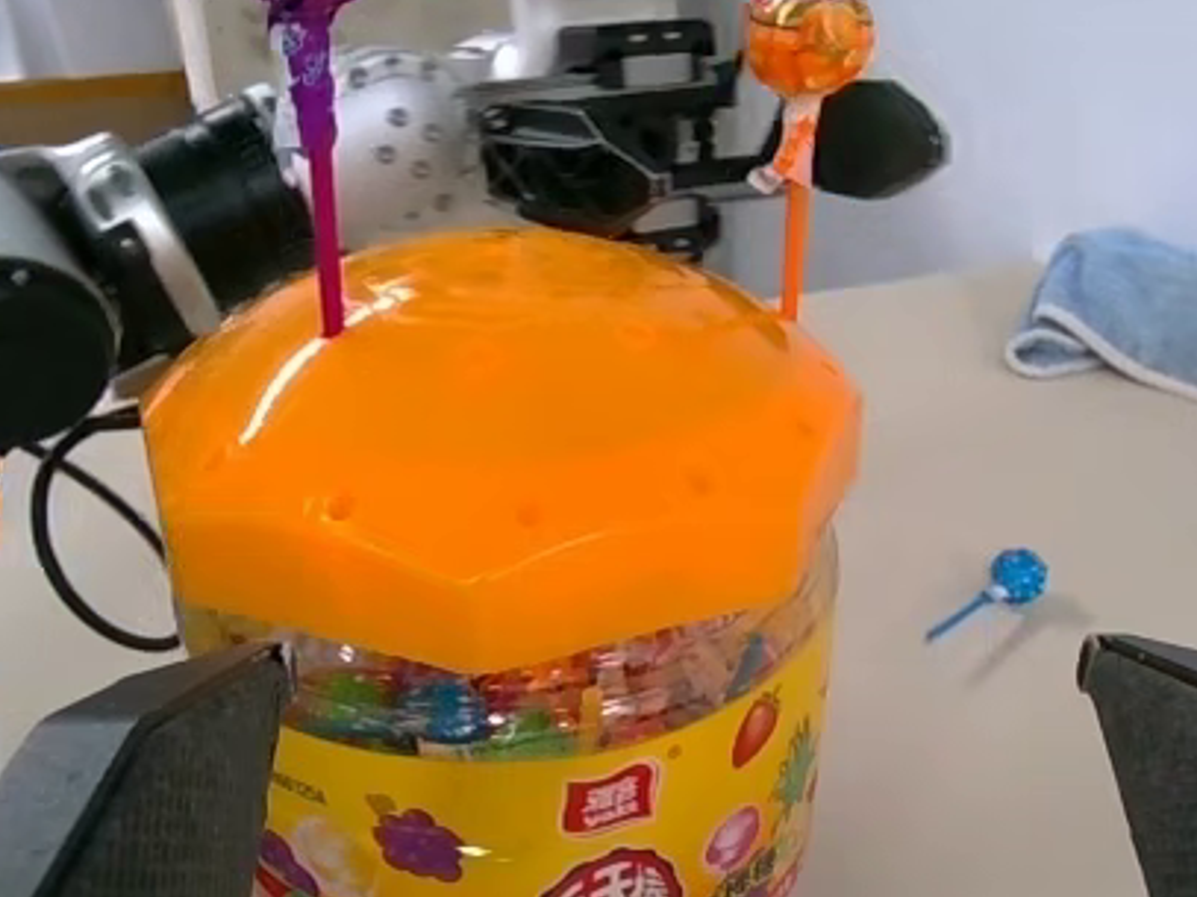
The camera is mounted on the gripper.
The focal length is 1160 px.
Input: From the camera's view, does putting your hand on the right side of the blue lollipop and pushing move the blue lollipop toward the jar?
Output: Yes.
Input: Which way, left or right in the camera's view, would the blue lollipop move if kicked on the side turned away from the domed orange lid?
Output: Left.
